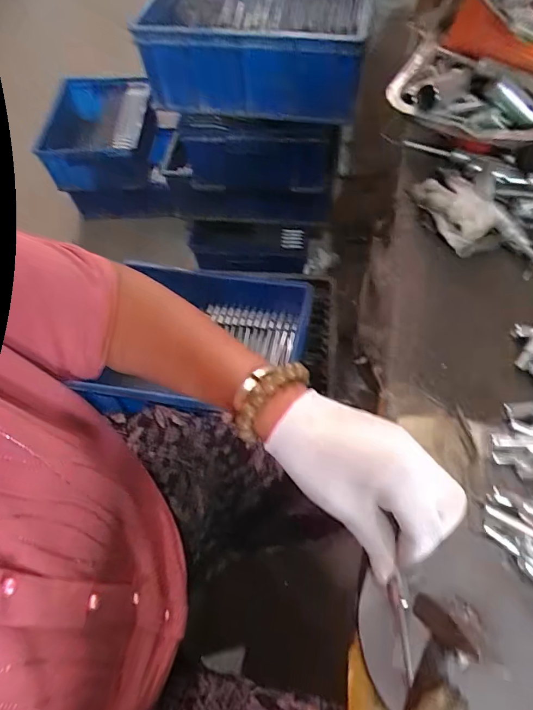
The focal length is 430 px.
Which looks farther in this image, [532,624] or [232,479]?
[232,479]

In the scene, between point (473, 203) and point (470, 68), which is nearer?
point (473, 203)

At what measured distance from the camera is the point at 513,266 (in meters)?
0.44

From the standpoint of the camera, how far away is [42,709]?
0.26m

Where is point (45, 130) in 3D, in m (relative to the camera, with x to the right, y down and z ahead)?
(-0.558, -0.566, 1.083)

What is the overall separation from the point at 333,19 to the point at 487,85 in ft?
1.55

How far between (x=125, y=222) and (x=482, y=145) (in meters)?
1.01

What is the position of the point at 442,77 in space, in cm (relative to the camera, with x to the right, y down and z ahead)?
(20.5, -32.2, 49.8)

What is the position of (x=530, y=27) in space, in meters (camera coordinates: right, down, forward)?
(0.267, -0.331, 0.435)

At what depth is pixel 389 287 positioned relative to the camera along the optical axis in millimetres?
441

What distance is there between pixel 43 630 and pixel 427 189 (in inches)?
19.72

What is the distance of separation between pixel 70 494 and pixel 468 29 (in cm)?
63.0

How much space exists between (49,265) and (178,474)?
0.26m

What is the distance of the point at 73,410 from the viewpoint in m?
0.35

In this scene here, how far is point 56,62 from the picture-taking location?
3.425ft

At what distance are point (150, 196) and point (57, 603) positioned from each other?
1131 mm

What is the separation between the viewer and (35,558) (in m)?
0.27

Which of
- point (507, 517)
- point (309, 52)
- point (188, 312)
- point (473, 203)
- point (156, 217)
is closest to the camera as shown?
point (507, 517)

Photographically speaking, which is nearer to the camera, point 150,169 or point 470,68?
point 470,68

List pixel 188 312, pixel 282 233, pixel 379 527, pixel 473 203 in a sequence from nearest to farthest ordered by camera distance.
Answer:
1. pixel 379 527
2. pixel 188 312
3. pixel 473 203
4. pixel 282 233

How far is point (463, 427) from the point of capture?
0.35 metres

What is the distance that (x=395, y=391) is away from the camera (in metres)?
0.38

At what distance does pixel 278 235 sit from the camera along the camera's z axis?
1.12 metres
